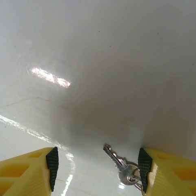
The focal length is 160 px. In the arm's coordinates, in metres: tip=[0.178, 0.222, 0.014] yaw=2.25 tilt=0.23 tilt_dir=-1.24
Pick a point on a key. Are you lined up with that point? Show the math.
Key: pixel (124, 168)
Where the gripper would land: (100, 149)
Gap right in the image: about 0.016 m
Gap up in the image: about -0.012 m
Image right, in the arm's axes = (cos(yaw), sin(yaw)) = (cos(2.25), sin(2.25)) = (-0.628, 0.778)
Image up, in the arm's axes = (-sin(yaw), cos(yaw)) = (-0.778, -0.628)
Move = gap right * image right + gap up * image up = 0.016 * (-0.628, 0.778) + (-0.012) * (-0.778, -0.628) = (-0.001, 0.020) m
Goal = tip + move = (0.178, 0.222) + (-0.001, 0.020) = (0.177, 0.242) m
Length of the move = sqrt((-0.001)^2 + 0.020^2) = 0.02002 m
Lined up (within 0.02 m)? 0.02002 >= 0.02, so no
